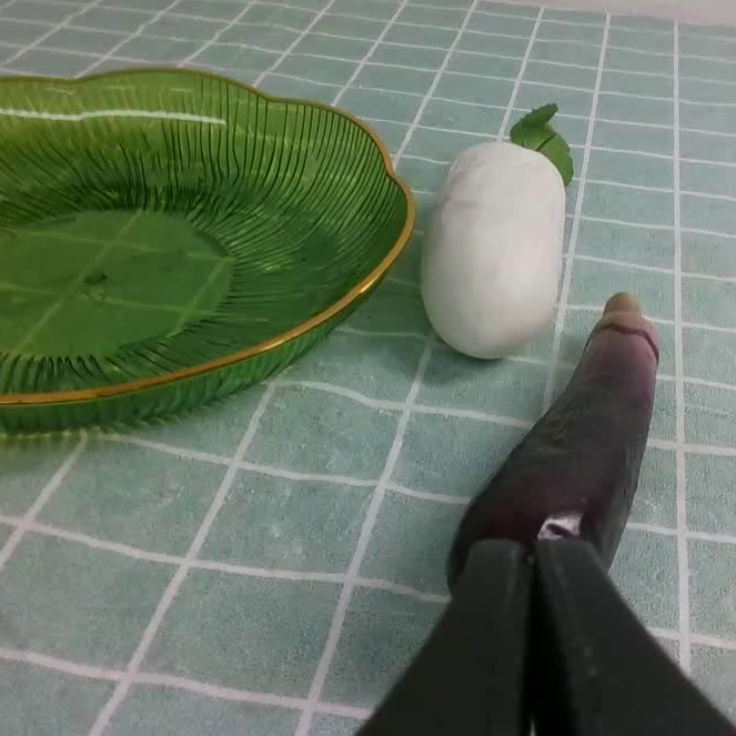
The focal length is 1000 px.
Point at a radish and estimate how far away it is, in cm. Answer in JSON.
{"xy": [490, 271], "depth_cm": 35.3}
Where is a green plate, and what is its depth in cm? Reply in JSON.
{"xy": [70, 251], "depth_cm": 41.9}
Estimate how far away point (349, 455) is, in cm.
33.2
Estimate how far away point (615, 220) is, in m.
0.479
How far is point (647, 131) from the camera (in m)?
0.566
